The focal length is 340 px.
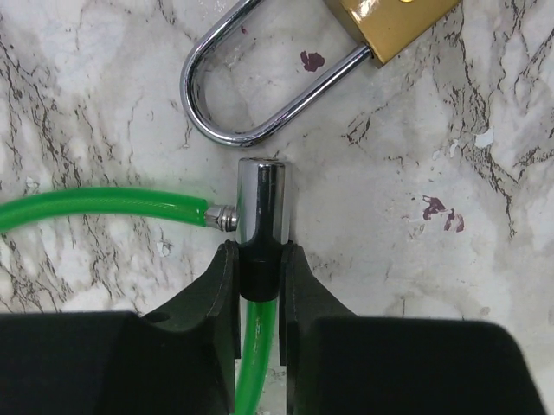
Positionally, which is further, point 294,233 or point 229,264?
point 294,233

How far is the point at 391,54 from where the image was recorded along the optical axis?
0.399ft

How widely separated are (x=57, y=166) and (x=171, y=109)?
6.2cm

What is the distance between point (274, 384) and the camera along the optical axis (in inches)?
6.66

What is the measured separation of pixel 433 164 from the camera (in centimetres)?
14.0

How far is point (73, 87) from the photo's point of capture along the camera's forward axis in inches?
5.75

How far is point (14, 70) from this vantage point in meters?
0.147

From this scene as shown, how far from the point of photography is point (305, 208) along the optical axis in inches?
5.85

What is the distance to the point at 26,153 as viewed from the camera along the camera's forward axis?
155mm

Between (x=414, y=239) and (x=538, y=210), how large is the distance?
0.170ft

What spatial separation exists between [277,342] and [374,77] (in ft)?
0.416

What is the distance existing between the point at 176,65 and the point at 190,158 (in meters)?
0.039

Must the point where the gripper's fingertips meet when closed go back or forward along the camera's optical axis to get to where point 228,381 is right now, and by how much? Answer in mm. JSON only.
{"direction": "back", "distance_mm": 68}

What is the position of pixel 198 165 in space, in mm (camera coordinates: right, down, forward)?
(-36, -20, 149)

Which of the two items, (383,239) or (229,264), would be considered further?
(383,239)

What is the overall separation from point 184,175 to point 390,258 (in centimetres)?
9.8

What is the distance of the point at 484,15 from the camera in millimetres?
126

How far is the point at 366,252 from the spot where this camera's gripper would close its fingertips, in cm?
4.5

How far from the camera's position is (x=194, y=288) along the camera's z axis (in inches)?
3.68

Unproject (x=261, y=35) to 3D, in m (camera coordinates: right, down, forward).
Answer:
(-0.007, -0.070, 0.135)

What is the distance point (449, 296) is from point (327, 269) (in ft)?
0.184

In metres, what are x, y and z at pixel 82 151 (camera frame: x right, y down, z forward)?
(-0.089, -0.027, 0.152)

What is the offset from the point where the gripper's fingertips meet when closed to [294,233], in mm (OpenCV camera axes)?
(13, -9, 2)

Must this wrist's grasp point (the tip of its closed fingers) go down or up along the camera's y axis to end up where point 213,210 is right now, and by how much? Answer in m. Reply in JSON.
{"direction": "up", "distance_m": 0.019}
